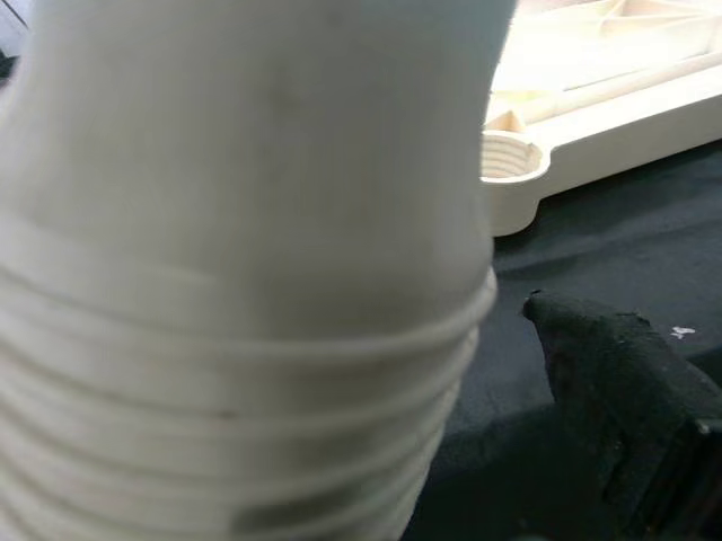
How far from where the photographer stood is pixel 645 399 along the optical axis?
0.065m

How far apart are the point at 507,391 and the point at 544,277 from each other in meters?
0.067

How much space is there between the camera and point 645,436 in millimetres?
65

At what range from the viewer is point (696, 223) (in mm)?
224

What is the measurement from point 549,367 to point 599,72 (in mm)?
296

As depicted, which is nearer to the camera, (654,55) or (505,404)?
(505,404)

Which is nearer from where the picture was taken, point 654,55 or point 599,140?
point 599,140

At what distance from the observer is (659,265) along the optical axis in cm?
20.4

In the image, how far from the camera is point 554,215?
23.8 centimetres

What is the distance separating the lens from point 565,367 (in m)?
0.085

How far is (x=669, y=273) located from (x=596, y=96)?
0.140 metres

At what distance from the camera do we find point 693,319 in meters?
0.179

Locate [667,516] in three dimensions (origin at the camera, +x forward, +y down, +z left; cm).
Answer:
(6.4, 3.4, -4.2)

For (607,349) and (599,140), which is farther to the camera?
(599,140)

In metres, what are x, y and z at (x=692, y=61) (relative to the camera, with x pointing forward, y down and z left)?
(0.333, -0.154, -0.240)

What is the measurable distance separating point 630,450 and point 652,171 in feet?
0.807

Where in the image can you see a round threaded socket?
[513,158]

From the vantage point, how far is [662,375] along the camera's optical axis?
0.064 m
